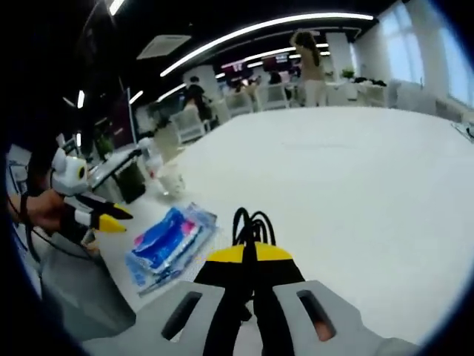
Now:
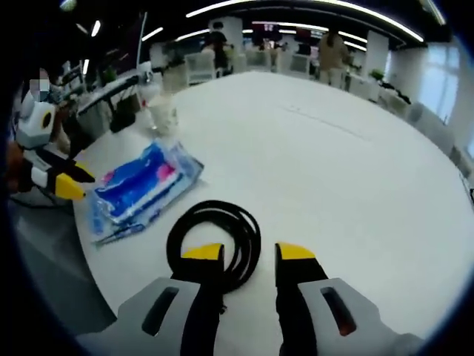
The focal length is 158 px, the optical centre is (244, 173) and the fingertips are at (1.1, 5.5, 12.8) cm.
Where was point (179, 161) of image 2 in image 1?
[196, 217]
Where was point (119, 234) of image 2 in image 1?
[160, 282]
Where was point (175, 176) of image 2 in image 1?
[197, 229]
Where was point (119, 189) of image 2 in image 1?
[153, 247]
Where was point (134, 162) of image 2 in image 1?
[159, 225]
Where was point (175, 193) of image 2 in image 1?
[199, 241]
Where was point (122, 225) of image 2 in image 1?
[162, 274]
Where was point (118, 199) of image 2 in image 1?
[154, 255]
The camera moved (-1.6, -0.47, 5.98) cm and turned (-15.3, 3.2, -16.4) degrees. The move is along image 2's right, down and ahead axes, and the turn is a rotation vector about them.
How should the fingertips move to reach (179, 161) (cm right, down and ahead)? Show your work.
In image 1: (196, 217)
Lens distortion: small
With the camera's turn undone = (196, 217) rotated by (15.3, -3.2, 16.4) degrees = (183, 158)
Disparity in x = 183 − 179 = 4 px, too small to triangulate
Estimated depth ≈ 22.7 cm
Right of the camera ≈ -10.0 cm
Down from the camera ≈ -1.9 cm
From the fingertips = (right, down, depth) − fingertips = (-10.0, -1.9, 22.7) − (1.1, 5.5, 12.8) = (-11.1, -7.4, 9.9) cm
Would the fingertips close on that exact spot? no
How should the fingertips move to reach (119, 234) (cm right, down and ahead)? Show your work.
In image 1: (160, 282)
Lens distortion: too large to triangulate
Estimated depth ≈ 14.9 cm
Right of the camera ≈ -16.7 cm
Down from the camera ≈ 8.1 cm
From the fingertips = (right, down, depth) − fingertips = (-16.7, 8.1, 14.9) − (1.1, 5.5, 12.8) = (-17.8, 2.6, 2.1) cm
Would the fingertips close on that exact spot? no
